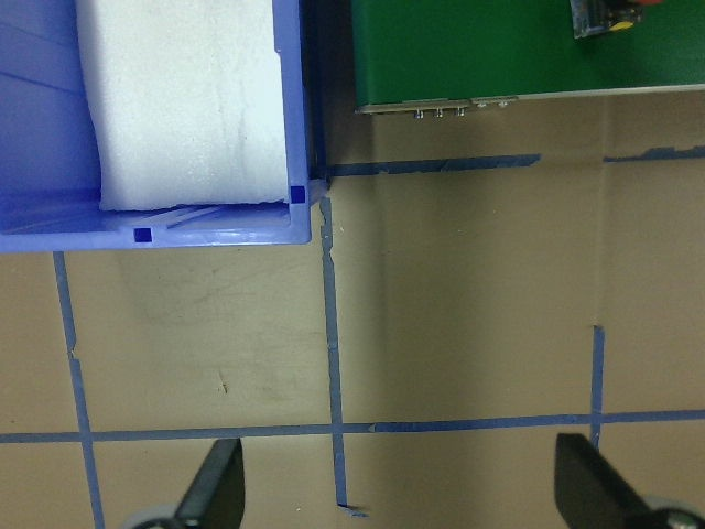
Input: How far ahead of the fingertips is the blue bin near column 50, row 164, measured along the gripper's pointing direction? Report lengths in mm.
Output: Around 211 millimetres to go.
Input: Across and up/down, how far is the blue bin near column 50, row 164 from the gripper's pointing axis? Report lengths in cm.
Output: It's 22.9 centimetres to the left and 10.6 centimetres up.
